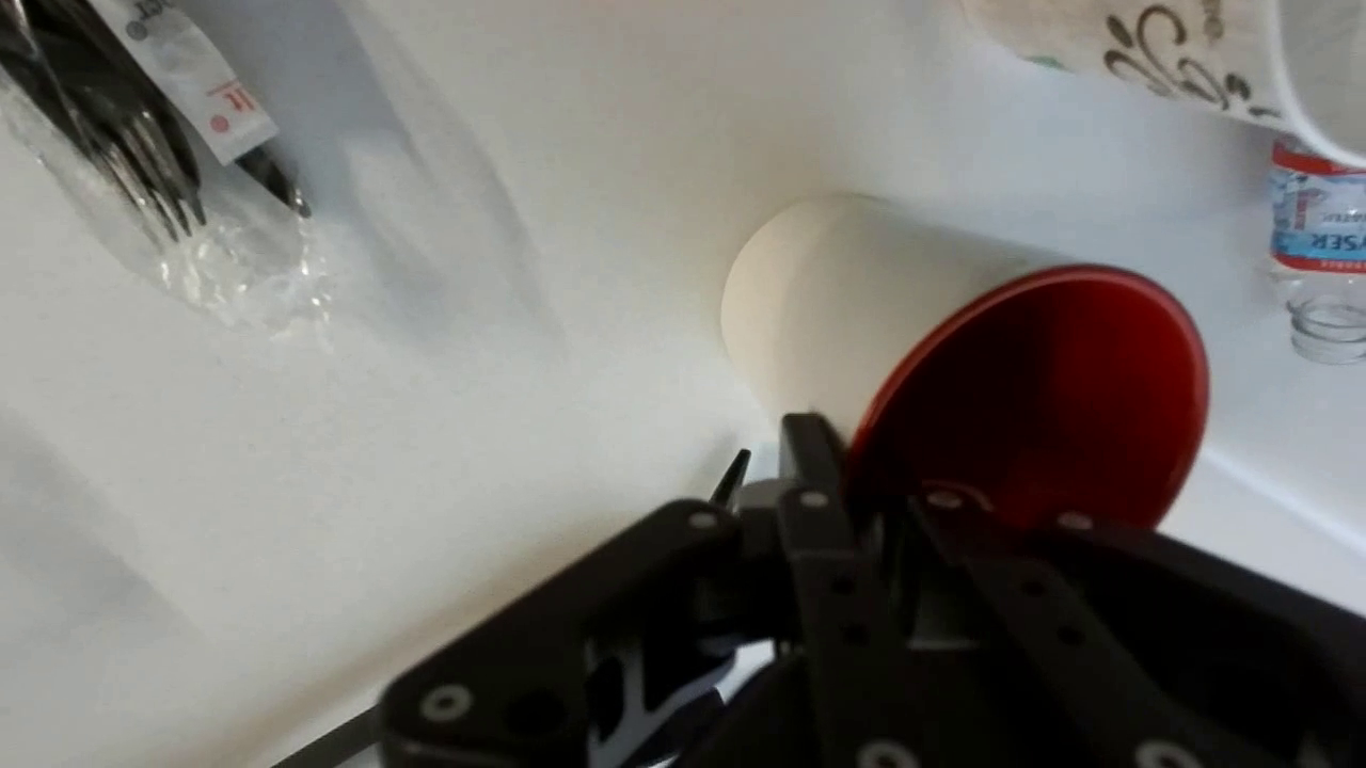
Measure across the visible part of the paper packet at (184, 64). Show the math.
Actual span ≈ 1.5 cm
Opposite edges: (157, 88), (211, 42)
Apparent span = √((211 − 157)² + (88 − 42)²) = 71 px
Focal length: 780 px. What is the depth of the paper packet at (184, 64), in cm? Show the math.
Distance from the camera = focal length × actual span / apparent span = 780 × 1.5 / 71 = 16.5 cm
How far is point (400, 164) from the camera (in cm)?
20.5
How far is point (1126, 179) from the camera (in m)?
0.265
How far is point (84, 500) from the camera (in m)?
0.220
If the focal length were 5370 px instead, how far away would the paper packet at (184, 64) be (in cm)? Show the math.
Distance from the camera = focal length × actual span / apparent span = 5370 × 1.5 / 71 = 113.5 cm
